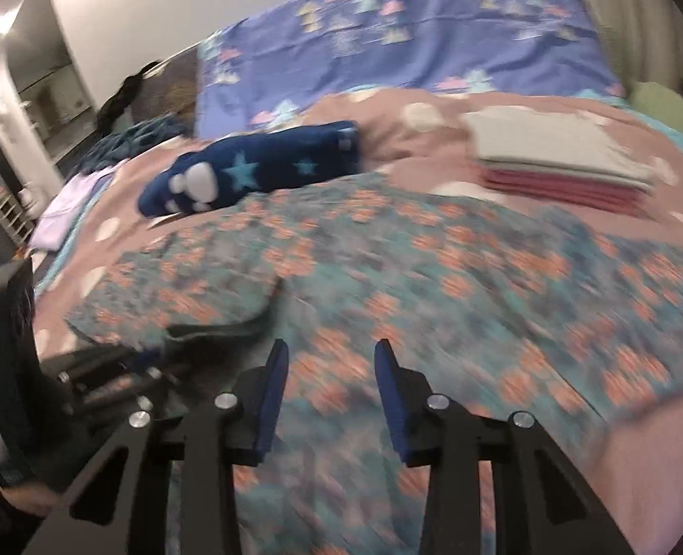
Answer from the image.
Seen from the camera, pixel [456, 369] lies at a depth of 15 cm.
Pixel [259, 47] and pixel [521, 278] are 105 cm apart.
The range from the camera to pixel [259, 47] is 74 cm.
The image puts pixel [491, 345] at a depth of 15 cm.
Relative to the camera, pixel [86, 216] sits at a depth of 52 cm.
